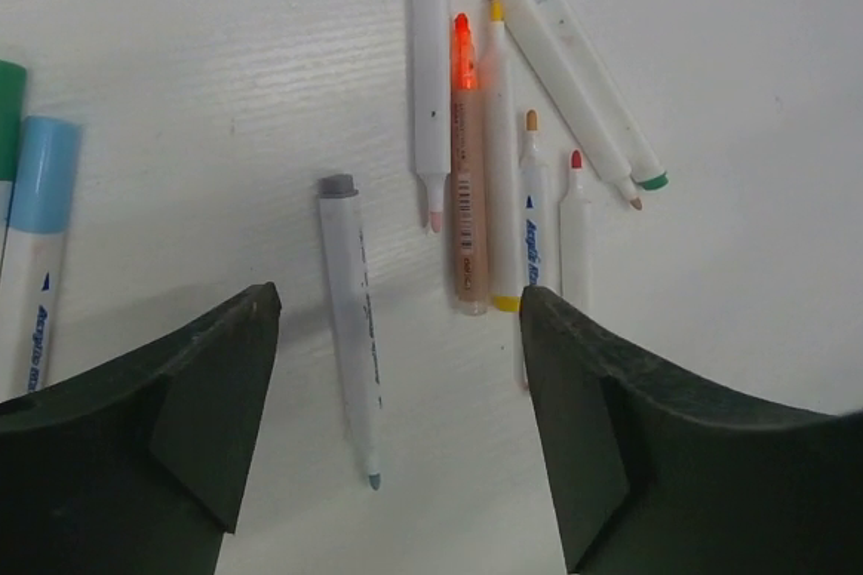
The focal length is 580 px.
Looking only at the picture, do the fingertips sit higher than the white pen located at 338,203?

No.

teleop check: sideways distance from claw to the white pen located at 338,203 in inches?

0.8 inches to the left.

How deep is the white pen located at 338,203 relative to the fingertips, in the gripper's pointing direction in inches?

1.7 inches.

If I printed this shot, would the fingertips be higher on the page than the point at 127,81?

No.

